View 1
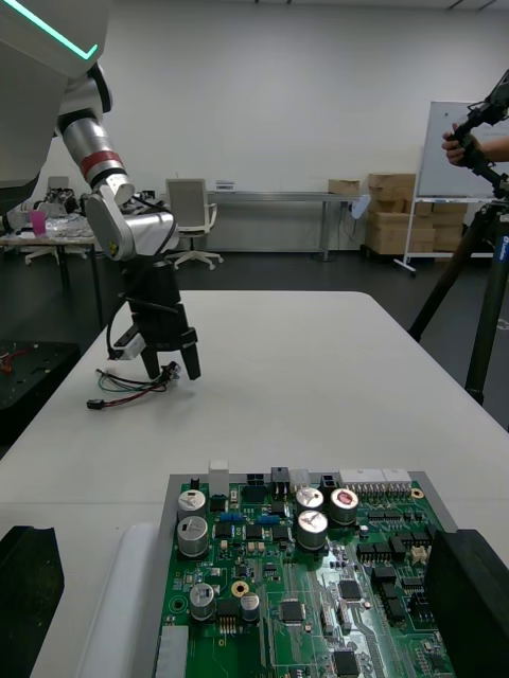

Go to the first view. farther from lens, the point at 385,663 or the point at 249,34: point at 249,34
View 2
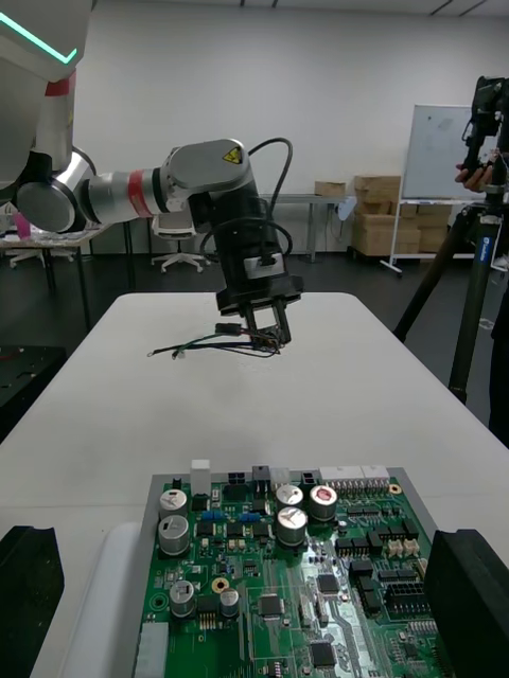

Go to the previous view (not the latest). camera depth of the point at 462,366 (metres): 2.59
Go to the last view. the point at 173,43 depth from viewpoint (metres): 4.65
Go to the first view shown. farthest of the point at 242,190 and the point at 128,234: point at 242,190
